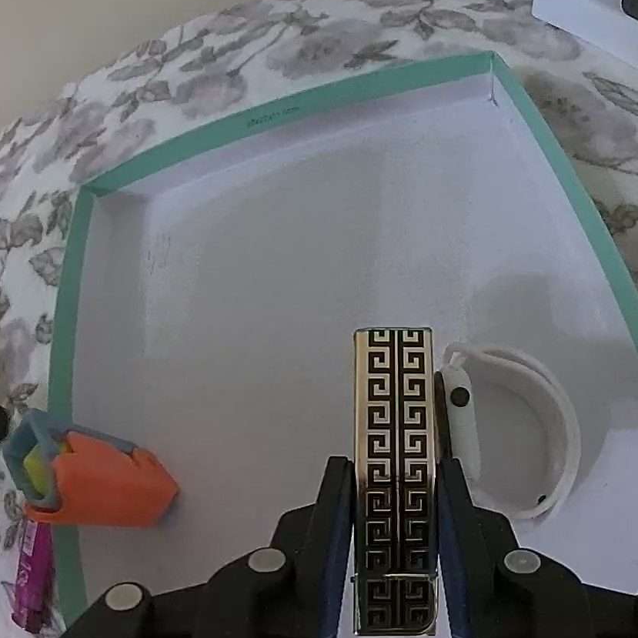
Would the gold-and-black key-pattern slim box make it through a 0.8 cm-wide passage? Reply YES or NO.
NO
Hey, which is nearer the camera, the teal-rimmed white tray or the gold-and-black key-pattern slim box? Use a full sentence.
Of the teal-rimmed white tray and the gold-and-black key-pattern slim box, the camera is closer to the gold-and-black key-pattern slim box.
